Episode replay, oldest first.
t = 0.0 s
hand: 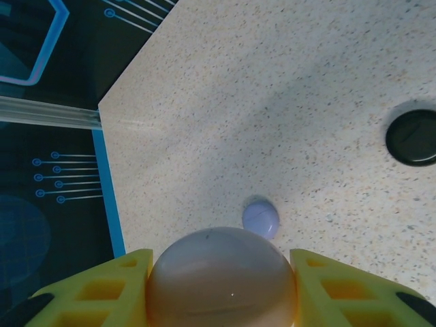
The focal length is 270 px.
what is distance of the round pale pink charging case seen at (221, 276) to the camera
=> 80 mm
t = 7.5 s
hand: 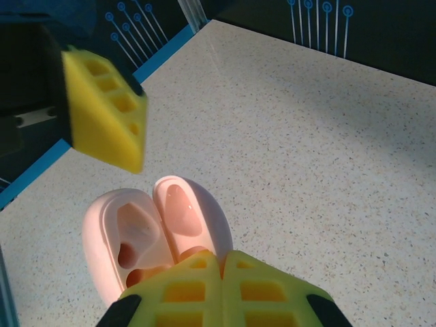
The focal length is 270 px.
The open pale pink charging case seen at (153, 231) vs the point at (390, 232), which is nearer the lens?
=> The open pale pink charging case seen at (153, 231)
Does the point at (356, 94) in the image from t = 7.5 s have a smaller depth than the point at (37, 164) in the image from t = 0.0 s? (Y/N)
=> Y
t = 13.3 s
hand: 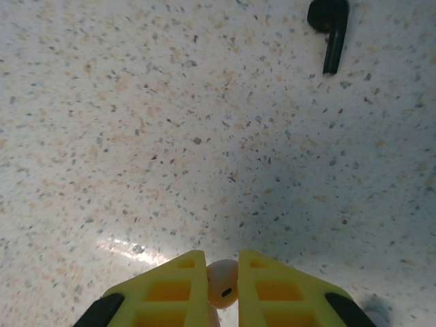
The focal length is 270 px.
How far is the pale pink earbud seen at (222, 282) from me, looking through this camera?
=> 90 mm
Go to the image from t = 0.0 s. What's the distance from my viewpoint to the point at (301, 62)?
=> 311 mm
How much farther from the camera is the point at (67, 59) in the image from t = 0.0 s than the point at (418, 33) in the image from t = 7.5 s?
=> 170 mm
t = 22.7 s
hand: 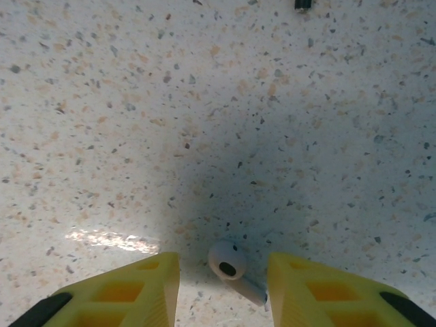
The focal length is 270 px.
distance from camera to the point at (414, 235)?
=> 103 mm
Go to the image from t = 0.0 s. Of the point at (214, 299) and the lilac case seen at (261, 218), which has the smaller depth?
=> The point at (214, 299)
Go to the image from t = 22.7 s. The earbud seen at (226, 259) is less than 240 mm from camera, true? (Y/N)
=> Y
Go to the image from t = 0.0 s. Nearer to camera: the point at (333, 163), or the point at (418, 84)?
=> The point at (418, 84)
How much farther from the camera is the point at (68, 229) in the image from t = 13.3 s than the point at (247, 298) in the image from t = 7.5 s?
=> 68 mm
